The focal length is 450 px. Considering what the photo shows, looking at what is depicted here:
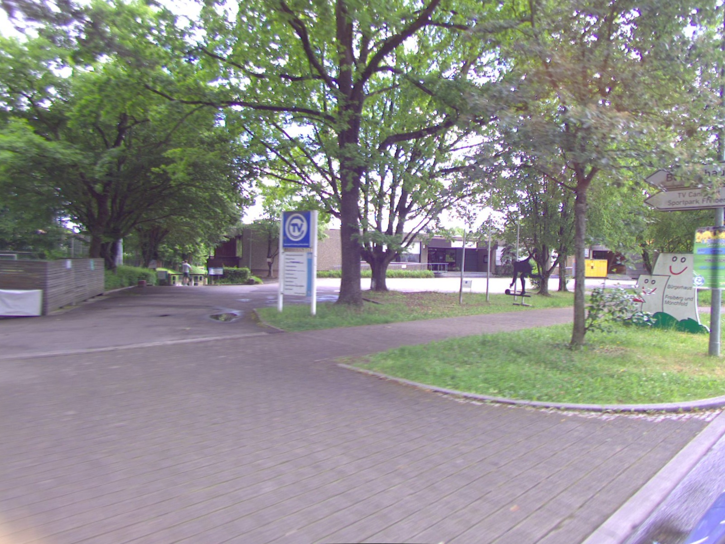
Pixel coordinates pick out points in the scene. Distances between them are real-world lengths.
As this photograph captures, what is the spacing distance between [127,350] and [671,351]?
8904 millimetres

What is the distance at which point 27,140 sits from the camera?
53.9ft

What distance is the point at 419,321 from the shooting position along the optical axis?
12.3 metres

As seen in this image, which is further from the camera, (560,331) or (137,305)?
(137,305)

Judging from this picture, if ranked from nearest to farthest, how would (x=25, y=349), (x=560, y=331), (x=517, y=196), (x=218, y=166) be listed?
1. (x=25, y=349)
2. (x=560, y=331)
3. (x=517, y=196)
4. (x=218, y=166)

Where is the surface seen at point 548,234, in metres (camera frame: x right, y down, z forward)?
(10.64, -2.07, 25.26)

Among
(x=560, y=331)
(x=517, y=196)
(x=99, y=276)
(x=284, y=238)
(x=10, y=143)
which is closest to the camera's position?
(x=560, y=331)

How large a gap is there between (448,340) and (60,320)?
10455 millimetres

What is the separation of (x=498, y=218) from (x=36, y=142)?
2218 cm

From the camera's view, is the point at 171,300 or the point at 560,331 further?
the point at 171,300

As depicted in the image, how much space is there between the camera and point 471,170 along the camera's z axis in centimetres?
834

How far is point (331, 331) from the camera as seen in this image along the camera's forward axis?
33.8ft

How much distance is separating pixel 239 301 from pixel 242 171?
13.4 meters

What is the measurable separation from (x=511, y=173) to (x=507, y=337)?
9.51 ft

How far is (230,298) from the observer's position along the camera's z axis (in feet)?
63.3

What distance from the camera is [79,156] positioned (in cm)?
2141

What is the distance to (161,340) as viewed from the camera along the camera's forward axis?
345 inches

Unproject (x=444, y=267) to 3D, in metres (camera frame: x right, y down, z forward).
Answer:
(9.14, -0.46, 49.83)

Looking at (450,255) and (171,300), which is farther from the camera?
(450,255)

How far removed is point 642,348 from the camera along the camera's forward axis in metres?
7.46

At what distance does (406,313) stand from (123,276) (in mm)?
20287

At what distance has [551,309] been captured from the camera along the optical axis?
16.3 m

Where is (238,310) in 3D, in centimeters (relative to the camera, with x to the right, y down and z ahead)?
(-401, 120, 1481)
